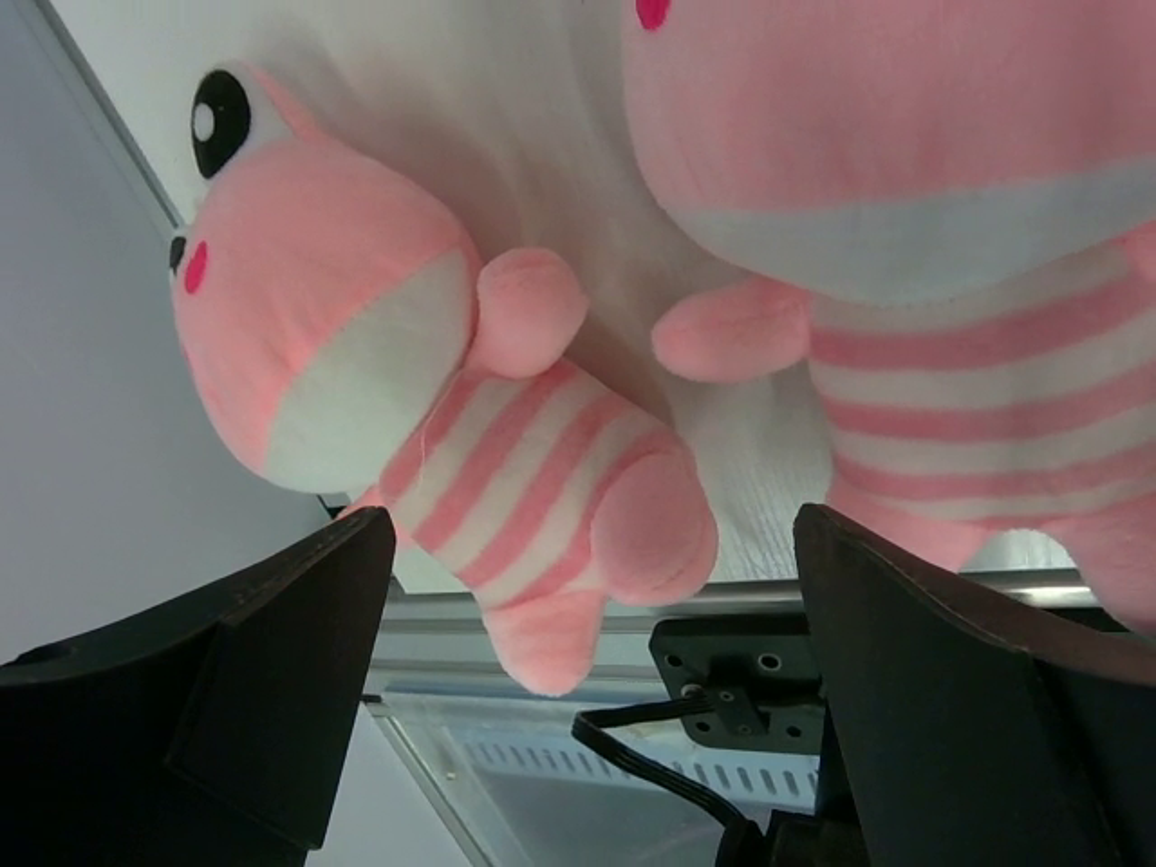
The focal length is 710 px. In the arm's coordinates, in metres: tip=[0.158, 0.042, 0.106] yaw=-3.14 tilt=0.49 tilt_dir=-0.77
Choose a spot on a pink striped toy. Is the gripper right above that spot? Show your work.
Pink striped toy: pixel (363, 360)
Spot straight below the gripper: (701, 350)
Error right in the image ≈ -0.071 m
Error up in the image ≈ 0.018 m
Image right, in the arm's axes = (cos(yaw), sin(yaw)) = (cos(-3.14), sin(-3.14)) = (-1.000, -0.002)
Image up, in the arm's axes = (-sin(yaw), cos(yaw)) = (0.002, -1.000)
Move = error right × image right + error up × image up = -0.071 × (-1.000, -0.002) + 0.018 × (0.002, -1.000) = (0.071, -0.018) m
Target = tip + move = (0.158, 0.042) + (0.071, -0.018) = (0.229, 0.024) m
Distance to move = √(0.071² + (-0.018)²) = 0.073 m
Lined up (within 0.02 m)? 0.073 ≥ 0.02, so no
